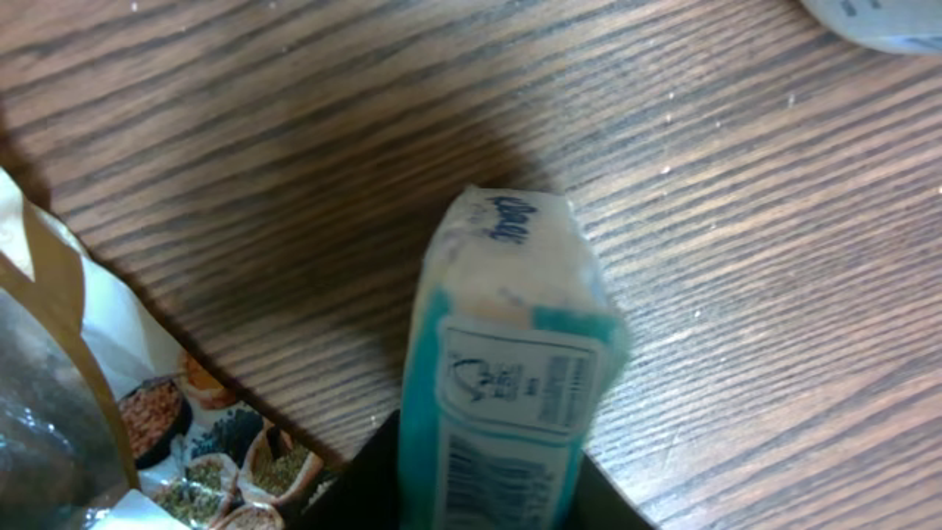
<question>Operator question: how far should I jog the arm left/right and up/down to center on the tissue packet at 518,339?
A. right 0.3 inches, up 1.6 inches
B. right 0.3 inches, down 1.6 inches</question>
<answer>A</answer>
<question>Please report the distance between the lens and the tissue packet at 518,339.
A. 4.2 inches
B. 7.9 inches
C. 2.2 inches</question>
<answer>C</answer>
